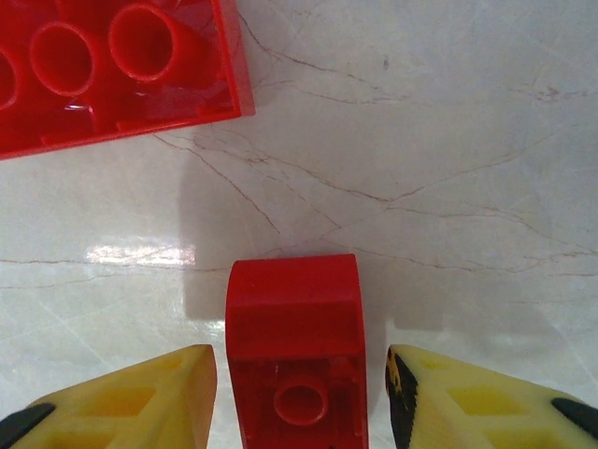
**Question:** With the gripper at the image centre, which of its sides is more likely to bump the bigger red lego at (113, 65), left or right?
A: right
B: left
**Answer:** B

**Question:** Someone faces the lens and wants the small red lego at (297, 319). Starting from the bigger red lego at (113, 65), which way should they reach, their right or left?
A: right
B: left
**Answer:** B

